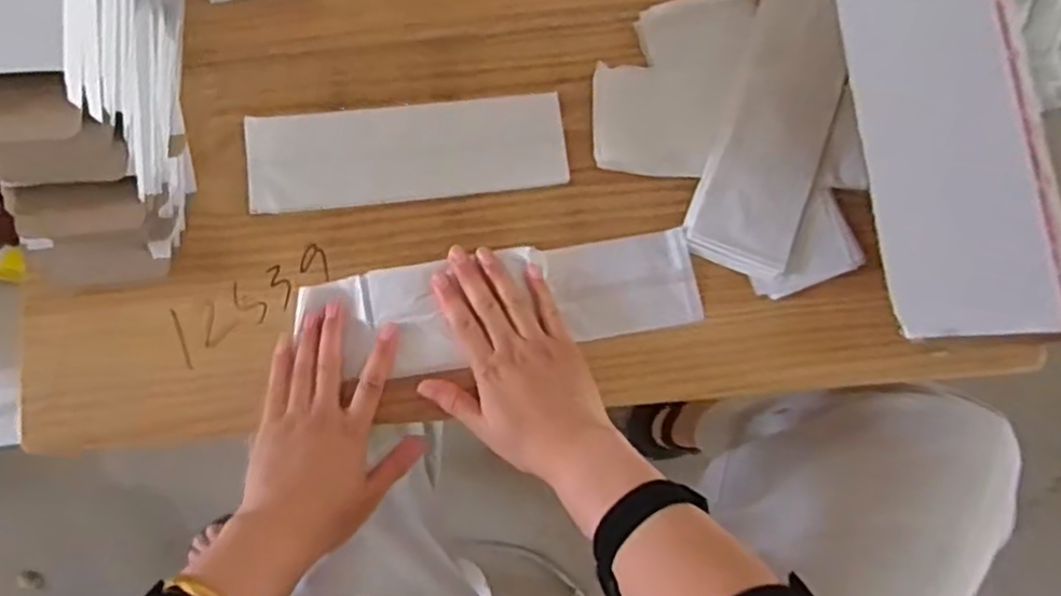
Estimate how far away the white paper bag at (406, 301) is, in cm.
56.2
